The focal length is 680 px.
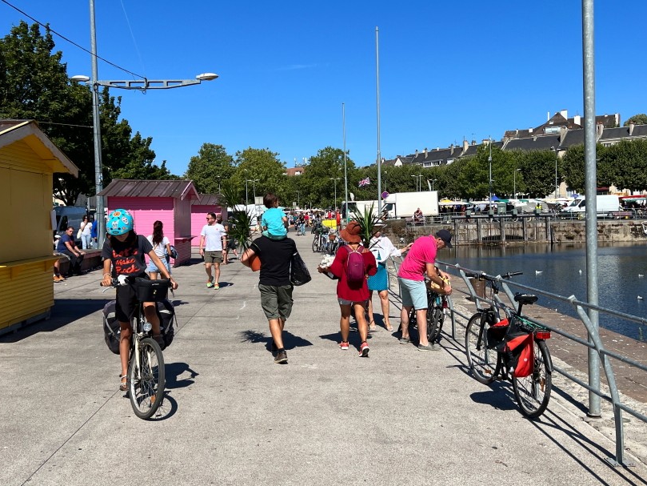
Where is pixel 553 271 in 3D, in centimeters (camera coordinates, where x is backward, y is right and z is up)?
(-3925, 1335, -163)

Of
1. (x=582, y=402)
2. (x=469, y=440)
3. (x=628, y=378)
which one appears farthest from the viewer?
(x=628, y=378)

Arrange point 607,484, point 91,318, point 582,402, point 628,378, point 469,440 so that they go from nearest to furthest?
point 607,484, point 469,440, point 582,402, point 628,378, point 91,318

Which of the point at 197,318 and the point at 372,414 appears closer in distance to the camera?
the point at 372,414

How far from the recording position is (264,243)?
7.87 meters

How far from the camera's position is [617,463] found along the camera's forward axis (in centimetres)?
457

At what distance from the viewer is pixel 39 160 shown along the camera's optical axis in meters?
11.1

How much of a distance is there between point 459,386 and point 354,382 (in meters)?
1.06

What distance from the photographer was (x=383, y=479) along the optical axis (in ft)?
14.4

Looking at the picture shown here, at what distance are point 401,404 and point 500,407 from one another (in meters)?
0.89

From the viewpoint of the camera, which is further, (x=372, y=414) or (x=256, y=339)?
(x=256, y=339)

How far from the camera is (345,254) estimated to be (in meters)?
8.38

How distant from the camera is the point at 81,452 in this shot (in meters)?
4.90

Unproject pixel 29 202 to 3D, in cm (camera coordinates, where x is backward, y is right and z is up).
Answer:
(-1075, -458, 62)

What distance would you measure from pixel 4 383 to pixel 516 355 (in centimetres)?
504

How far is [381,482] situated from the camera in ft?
14.2

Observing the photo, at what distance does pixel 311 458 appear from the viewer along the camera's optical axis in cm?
476

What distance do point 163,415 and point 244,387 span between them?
3.66 ft

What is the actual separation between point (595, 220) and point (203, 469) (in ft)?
12.5

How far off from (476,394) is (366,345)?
79.5 inches

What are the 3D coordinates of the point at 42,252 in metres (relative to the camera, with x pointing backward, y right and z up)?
(-11.31, -4.62, -0.16)

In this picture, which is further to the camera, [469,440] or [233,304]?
[233,304]

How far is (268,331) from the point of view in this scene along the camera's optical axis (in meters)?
10.1
